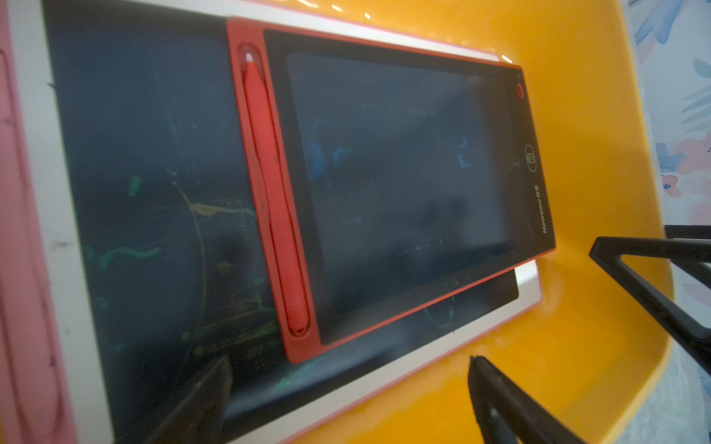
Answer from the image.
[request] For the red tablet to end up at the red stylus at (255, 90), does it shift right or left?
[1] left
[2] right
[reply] [1]
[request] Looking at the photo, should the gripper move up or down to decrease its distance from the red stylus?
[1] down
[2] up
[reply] [2]
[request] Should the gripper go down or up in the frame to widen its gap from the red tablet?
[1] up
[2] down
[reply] [2]
